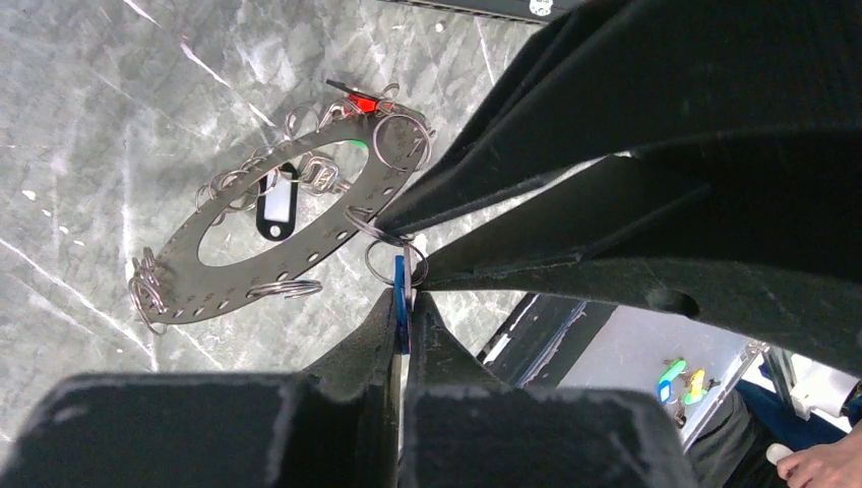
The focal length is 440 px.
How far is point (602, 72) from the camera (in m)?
0.064
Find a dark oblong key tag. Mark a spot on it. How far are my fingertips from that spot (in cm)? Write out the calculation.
Where the fingertips would meet: at (411, 298), depth: about 14.9 cm
Dark oblong key tag: at (276, 203), depth: about 25.8 cm
Forward = object depth - fingertip depth = 25.8 - 14.9 = 10.9 cm
Right of the fingertips: about -8.4 cm
Down from the fingertips: about -4.3 cm
Total distance = sqrt(forward^2 + right^2 + down^2) = sqrt(10.9^2 + (-8.4)^2 + (-4.3)^2) = 14.4 cm
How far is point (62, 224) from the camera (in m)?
0.216
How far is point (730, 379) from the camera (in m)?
0.739
